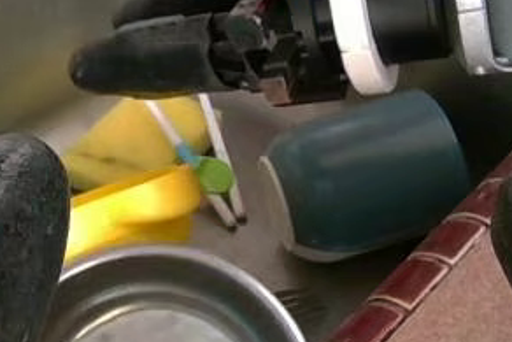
> the dark teal cup @ (369, 171), width
approximately 9.5 centimeters
